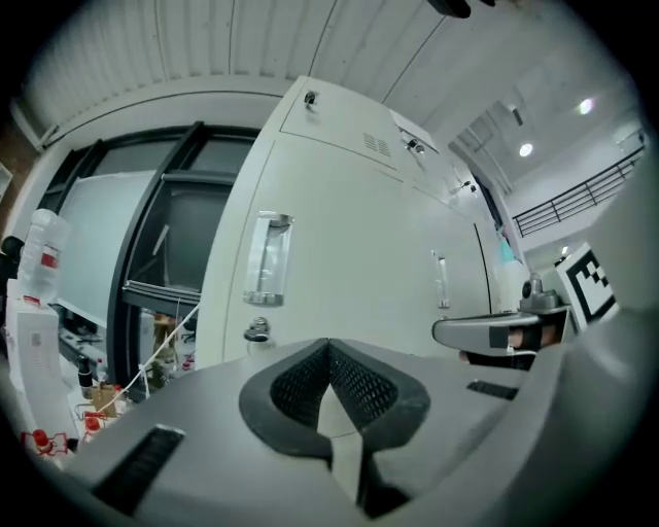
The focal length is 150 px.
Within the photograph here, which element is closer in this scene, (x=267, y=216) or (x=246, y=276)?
(x=246, y=276)

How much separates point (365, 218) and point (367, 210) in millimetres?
17

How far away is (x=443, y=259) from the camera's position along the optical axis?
0.866 feet

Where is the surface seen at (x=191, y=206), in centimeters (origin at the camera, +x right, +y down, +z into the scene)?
(-93.6, -38.9, 82.5)

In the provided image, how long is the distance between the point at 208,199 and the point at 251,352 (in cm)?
117.5

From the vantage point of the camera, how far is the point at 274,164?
0.639 ft

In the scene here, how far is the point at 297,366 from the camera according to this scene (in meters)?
0.072

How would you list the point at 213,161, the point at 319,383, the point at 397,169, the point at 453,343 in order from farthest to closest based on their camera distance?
the point at 213,161
the point at 397,169
the point at 453,343
the point at 319,383

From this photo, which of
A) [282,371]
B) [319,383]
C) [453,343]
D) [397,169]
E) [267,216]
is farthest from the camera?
[397,169]

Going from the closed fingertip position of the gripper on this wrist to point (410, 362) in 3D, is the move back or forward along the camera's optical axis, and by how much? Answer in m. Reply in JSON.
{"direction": "back", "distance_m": 0.040}

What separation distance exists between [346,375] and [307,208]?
181 millimetres

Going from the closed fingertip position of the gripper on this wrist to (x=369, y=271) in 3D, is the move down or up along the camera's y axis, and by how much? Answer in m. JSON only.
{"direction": "up", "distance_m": 0.043}

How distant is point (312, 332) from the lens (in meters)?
0.156

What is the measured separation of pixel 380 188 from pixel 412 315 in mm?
215

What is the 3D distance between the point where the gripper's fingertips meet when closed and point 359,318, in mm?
75

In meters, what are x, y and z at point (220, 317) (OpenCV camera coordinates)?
(-0.104, 0.053, 0.130)

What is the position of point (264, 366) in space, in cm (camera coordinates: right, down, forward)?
(-3.2, 5.2, 6.7)

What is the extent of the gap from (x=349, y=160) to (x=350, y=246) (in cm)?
17.1

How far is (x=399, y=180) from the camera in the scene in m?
0.282

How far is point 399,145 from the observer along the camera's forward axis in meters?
0.336

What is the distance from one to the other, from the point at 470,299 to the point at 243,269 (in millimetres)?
426

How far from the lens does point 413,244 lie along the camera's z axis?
0.796 ft

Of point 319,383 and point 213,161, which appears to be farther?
point 213,161

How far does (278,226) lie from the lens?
0.173m

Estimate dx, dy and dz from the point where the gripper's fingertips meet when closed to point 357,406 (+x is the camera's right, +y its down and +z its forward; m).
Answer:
(0.009, 0.028, -0.040)

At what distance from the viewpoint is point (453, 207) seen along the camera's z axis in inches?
13.63

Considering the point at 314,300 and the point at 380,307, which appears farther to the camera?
the point at 380,307
